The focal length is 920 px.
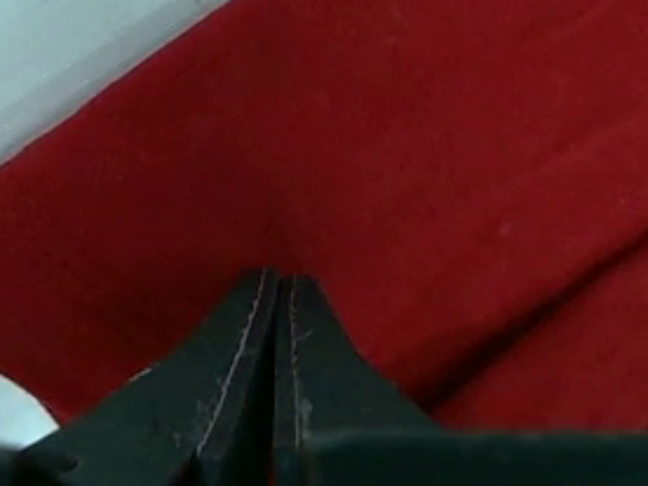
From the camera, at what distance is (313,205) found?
15.0 centimetres

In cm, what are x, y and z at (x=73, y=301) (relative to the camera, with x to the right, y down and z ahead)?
(-4.0, 0.9, 14.7)

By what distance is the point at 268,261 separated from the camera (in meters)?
0.153

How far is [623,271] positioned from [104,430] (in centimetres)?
11.2

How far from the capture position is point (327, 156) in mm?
146

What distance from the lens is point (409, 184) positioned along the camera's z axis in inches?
5.97

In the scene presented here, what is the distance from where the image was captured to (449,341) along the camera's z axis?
16.8 cm

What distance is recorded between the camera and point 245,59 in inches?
5.42

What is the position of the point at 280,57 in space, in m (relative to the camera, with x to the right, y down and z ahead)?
(-0.007, -0.028, 0.138)

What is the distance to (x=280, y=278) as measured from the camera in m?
0.139

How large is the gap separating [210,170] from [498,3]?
52 millimetres

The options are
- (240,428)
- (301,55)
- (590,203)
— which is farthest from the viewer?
(590,203)

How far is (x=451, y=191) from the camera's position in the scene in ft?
0.504

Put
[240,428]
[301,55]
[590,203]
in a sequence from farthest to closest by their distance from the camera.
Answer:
[590,203]
[301,55]
[240,428]

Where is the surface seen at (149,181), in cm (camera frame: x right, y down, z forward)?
(-2.7, -1.0, 14.2)

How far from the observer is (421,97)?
0.476 ft

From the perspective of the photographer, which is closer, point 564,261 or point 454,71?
point 454,71

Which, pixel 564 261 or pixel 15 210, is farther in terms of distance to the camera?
pixel 564 261

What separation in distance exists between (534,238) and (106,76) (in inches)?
3.05

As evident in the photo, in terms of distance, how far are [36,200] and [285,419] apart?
0.068m

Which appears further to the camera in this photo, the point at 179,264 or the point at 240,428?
the point at 179,264

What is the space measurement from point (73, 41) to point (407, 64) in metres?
0.051

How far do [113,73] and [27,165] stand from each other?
19 millimetres
